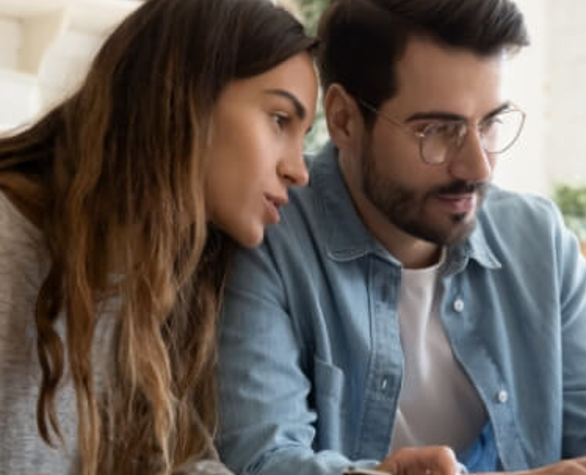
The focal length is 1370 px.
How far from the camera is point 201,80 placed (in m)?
1.57

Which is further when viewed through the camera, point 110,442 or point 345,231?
point 345,231

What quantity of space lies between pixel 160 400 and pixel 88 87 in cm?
38

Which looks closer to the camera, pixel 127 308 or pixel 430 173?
pixel 127 308

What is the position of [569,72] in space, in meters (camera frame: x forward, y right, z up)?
(4.52, 0.92, 0.55)

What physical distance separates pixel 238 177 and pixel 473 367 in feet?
1.44

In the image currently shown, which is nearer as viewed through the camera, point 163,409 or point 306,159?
point 163,409

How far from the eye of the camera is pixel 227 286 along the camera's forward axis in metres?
1.73

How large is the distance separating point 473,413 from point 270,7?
1.99ft

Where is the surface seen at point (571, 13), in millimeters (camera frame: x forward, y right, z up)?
(4530, 927, 747)

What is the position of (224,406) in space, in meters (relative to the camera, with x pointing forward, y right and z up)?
(1.61, -0.08, -0.20)

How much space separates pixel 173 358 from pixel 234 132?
0.90ft

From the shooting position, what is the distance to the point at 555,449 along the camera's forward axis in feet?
5.97

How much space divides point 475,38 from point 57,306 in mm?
773

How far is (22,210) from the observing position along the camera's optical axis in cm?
145

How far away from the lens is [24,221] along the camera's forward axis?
56.7 inches

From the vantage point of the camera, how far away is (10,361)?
140 cm

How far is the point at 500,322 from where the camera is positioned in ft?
6.08

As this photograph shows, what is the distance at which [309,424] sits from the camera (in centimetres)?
170

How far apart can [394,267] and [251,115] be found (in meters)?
0.36

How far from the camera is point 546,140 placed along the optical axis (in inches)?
180
